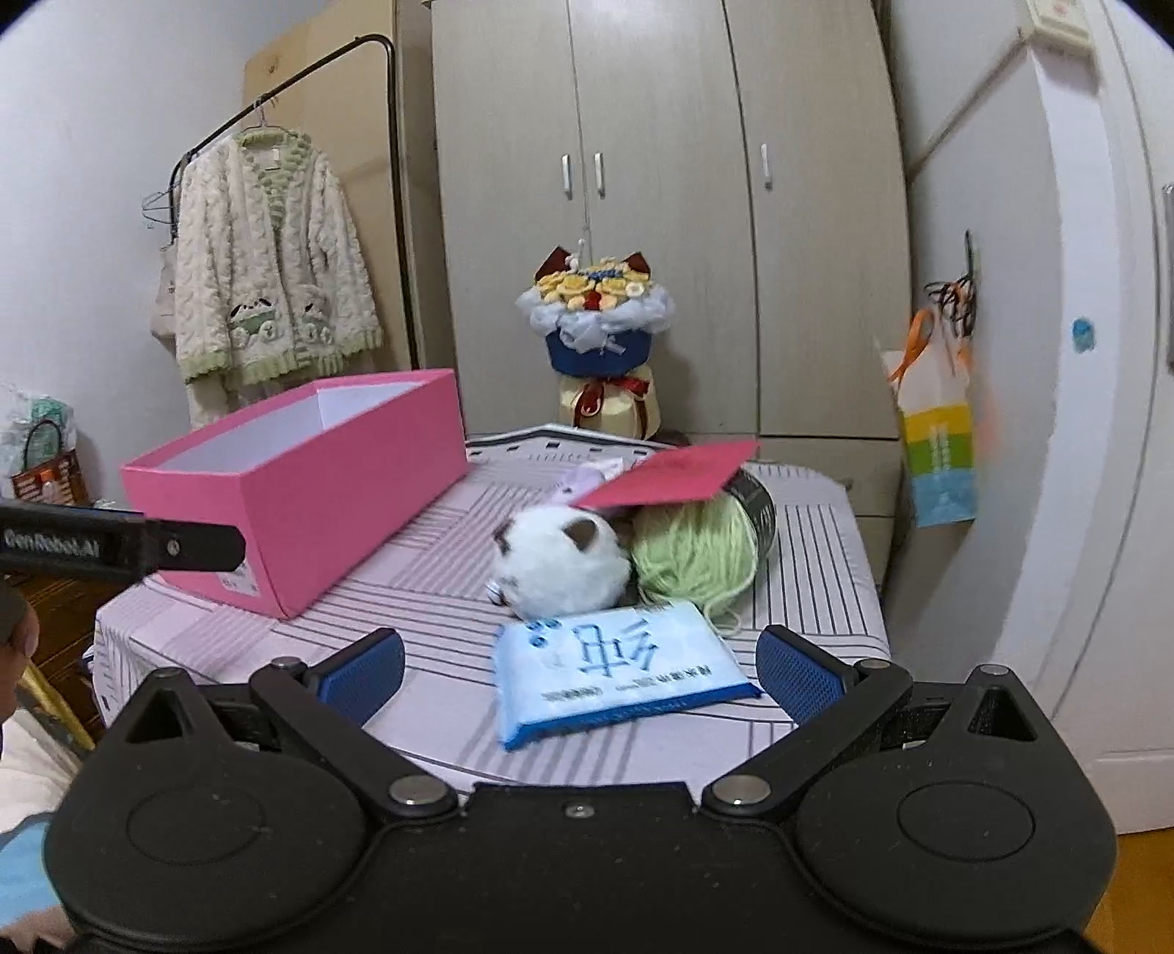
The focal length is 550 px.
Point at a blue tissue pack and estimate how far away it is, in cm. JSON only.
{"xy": [617, 679], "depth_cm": 25.5}
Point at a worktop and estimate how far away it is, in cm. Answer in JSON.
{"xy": [808, 529], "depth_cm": 43.0}
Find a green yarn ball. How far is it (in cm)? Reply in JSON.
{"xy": [694, 547], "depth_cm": 30.4}
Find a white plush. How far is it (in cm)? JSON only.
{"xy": [562, 562], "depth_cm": 29.7}
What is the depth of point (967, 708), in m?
0.06
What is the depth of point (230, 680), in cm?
27.8
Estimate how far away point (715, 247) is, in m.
1.04
